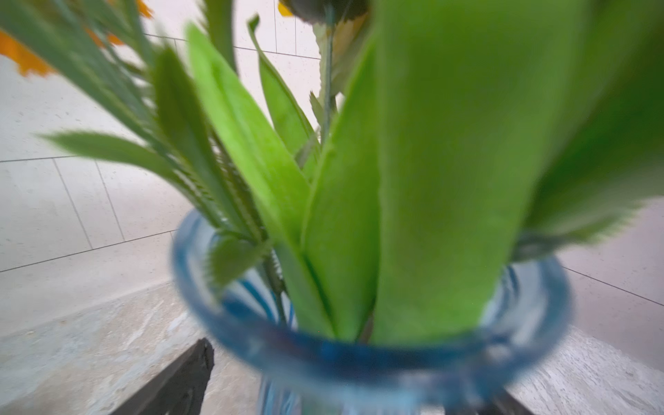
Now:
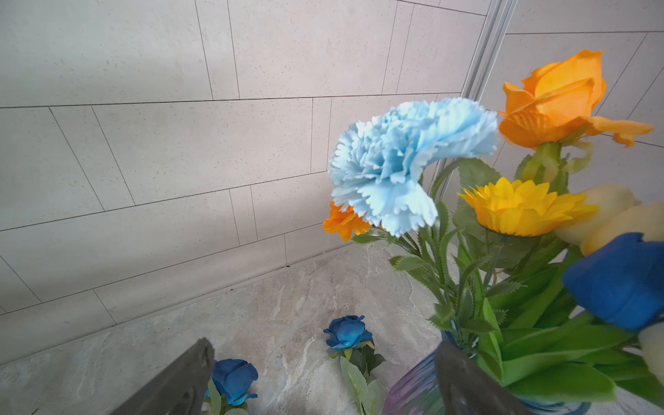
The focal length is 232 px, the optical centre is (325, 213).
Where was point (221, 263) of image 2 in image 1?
[63, 278]
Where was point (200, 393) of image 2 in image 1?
on the gripper
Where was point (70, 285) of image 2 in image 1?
out of view
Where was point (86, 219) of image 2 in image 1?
out of view
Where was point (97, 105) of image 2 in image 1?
out of view
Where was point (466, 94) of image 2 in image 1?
hidden
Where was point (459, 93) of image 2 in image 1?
hidden
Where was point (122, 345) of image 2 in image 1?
out of view
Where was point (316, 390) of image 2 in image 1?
out of view
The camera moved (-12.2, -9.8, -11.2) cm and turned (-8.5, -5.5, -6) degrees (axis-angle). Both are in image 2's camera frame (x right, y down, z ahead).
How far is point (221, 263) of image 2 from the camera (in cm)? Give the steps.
Same point in image 1: (63, 278)
Lens distortion: small
Without the rotation = (63, 278) rotated by (8.5, 5.5, 6) degrees = (110, 215)
Shift in x = 110 - 221 = -111 px
Pixels from centre = 110 - 325 = -215 px
Depth = (focal length * move right - pixels from centre * move ahead) / shift = (232 * (-12.2) - (-215) * (-11.2)) / (-111) = (-2830.4 - 2408) / (-111) = -5238.4 / (-111) = 47.2 cm
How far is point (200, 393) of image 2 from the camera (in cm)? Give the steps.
Same point in image 1: it moves with the camera, so can't triangulate
Depth by eye ~ 8.7 cm
